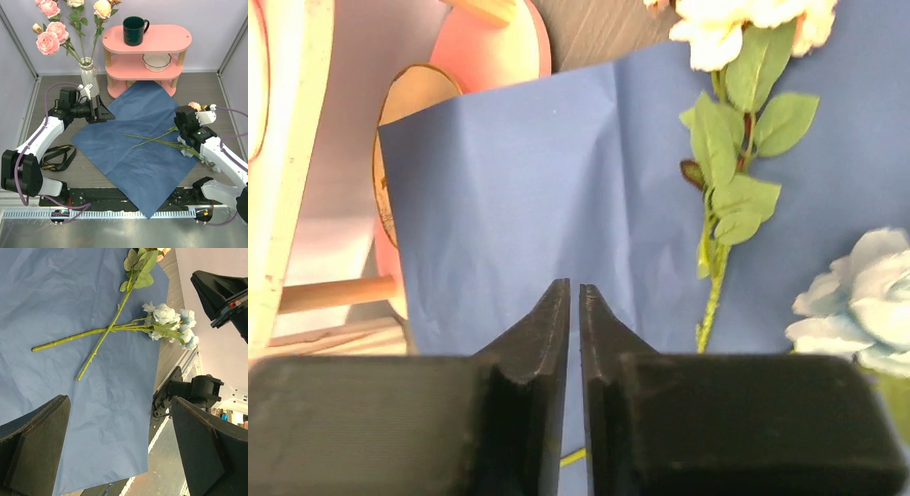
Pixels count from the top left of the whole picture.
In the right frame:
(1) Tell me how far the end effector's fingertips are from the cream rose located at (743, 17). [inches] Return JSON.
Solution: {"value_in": 7.1}
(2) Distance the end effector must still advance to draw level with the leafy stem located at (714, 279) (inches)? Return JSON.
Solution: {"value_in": 2.7}
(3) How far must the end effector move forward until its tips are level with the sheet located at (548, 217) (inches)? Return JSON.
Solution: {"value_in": 6.3}
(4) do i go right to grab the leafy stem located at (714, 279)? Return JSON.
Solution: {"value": true}
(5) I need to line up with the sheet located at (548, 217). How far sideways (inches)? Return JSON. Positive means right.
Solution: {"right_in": -1.0}
